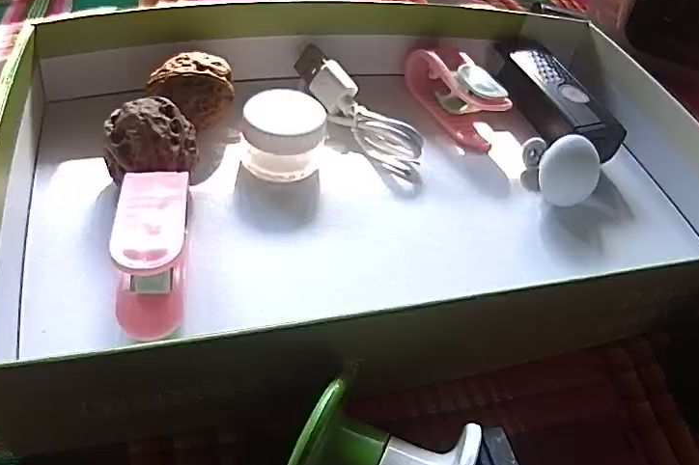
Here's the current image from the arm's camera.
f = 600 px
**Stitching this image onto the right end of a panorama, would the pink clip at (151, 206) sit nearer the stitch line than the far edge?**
yes

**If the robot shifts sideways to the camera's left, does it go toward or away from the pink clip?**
toward

